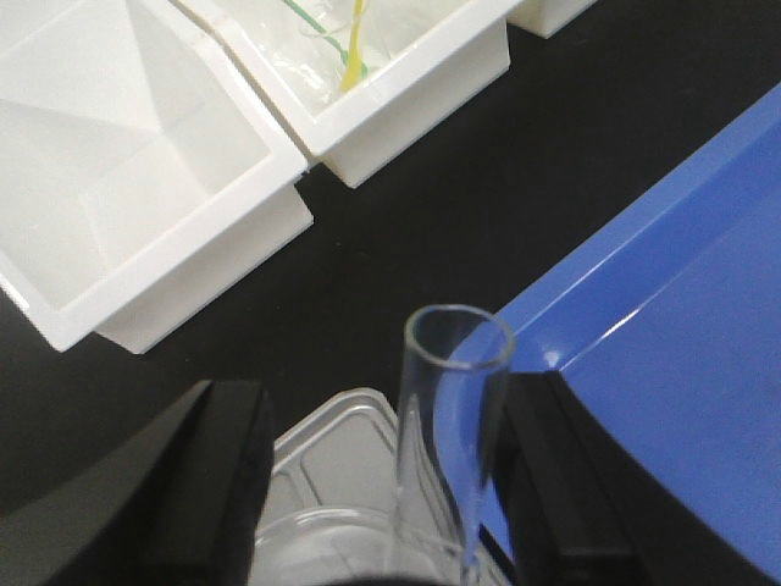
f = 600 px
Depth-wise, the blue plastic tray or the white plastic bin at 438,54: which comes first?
The blue plastic tray.

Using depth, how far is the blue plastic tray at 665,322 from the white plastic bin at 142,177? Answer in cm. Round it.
38 cm.

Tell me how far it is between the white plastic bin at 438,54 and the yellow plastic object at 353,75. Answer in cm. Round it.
10 cm.

